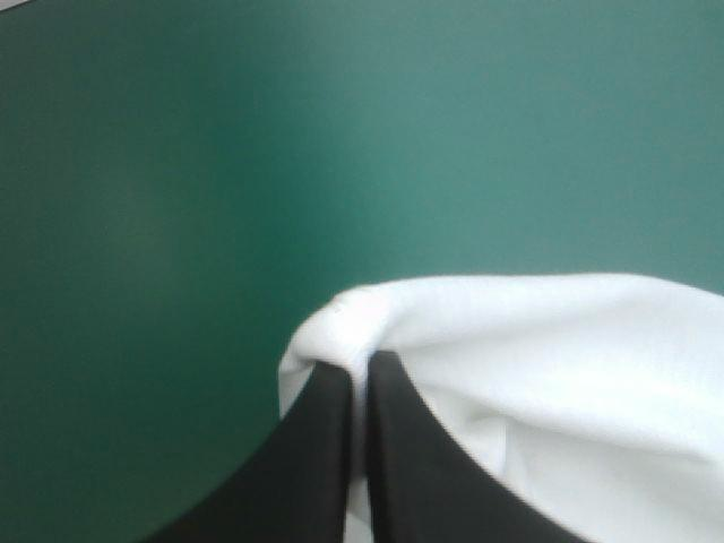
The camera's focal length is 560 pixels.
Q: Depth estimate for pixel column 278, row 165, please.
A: 25.3 cm
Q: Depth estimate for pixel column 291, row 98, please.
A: 26.1 cm
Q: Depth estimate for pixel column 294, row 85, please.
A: 26.3 cm
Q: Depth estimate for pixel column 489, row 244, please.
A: 23.0 cm
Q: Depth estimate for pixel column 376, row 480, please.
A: 9.1 cm
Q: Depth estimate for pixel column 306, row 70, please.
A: 26.4 cm
